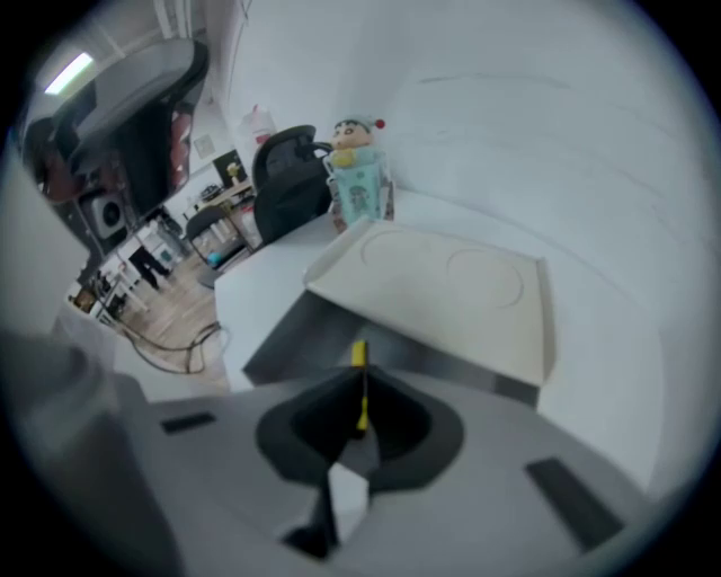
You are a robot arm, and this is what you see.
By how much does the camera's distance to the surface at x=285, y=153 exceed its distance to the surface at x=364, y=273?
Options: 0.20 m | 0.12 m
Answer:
0.20 m
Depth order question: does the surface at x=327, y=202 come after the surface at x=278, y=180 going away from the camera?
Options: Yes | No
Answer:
Yes
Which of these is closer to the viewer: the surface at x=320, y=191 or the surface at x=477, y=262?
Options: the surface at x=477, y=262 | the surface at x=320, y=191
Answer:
the surface at x=477, y=262
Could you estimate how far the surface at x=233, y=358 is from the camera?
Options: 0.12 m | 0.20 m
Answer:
0.20 m
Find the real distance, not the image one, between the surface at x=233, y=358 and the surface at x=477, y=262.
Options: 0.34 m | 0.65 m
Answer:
0.34 m
